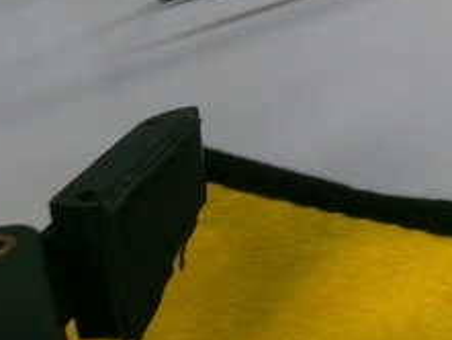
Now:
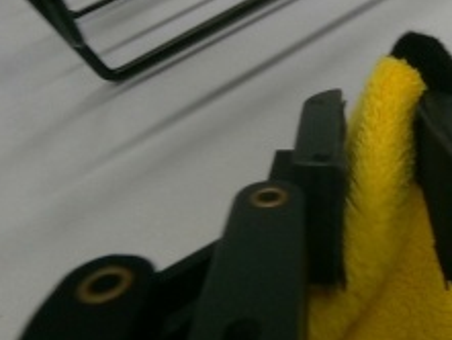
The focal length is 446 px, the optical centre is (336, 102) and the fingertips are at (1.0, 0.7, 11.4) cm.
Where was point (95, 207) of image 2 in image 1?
[136, 76]
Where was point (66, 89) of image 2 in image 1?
out of view
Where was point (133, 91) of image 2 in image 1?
[175, 8]
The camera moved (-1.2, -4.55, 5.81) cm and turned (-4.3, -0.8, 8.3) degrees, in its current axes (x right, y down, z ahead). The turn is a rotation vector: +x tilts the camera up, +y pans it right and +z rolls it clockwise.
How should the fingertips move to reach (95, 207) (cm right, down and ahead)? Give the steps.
Same point in image 1: (136, 76)
Lens distortion: small
Corrected for the turn = (136, 76) rotated by (4.3, 0.8, -8.3) degrees = (138, 71)
Disparity in y = 71 − 207 = -136 px
Pixels from centre = 71 − 102 = -31 px
Depth = (focal length × move down − pixels from centre × move ahead) ÷ disparity = (446 × (-4.55) − (-31) × 5.81) ÷ (-136) = (-2029.3 − (-180.11)) ÷ (-136) = -1849.19 ÷ (-136) = 13.6 cm
Right of the camera = (x − centre x) × depth ÷ focal length = (95 − 336) × 13.6 ÷ 446 = -7.3 cm
Down from the camera = (y − centre y) × depth ÷ focal length = (207 − 102) × 13.6 ÷ 446 = 3.2 cm
Offset = (right, down, depth) − fingertips = (-7.3, 3.2, 13.6) − (1.0, 0.7, 11.4) = (-8.3, 2.5, 2.2) cm
Between the fingers? no
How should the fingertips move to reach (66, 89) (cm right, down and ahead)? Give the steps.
Same point in image 1: out of view, so can't triangulate
Estimated depth ≈ 15.0 cm
Right of the camera = (x − centre x) × depth ÷ focal length = (66 − 336) × 15.0 ÷ 446 = -9.1 cm
Down from the camera = (y − centre y) × depth ÷ focal length = (89 − 102) × 15.0 ÷ 446 = -0.4 cm
Offset = (right, down, depth) − fingertips = (-9.1, -0.4, 15.0) − (1.0, 0.7, 11.4) = (-10.1, -1.1, 3.6) cm
Between the fingers? no
